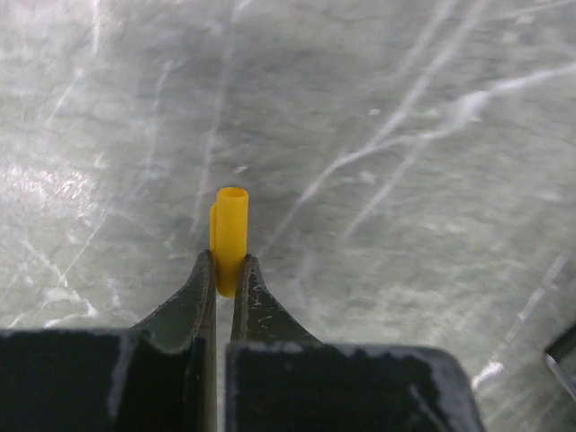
- Does the small yellow marker cap seen at column 229, row 229 lie beyond 300 millimeters of the camera? Answer yes or no.
- No
- Does the surface at column 409, row 245 lie beyond 500 millimeters of the camera? Answer yes or no.
- No
- Does the surface at column 64, row 114 lie beyond 190 millimeters of the camera? Answer yes or no.
- No
- Does the surface at column 133, row 162 lie beyond 300 millimeters of the camera? Answer yes or no.
- No
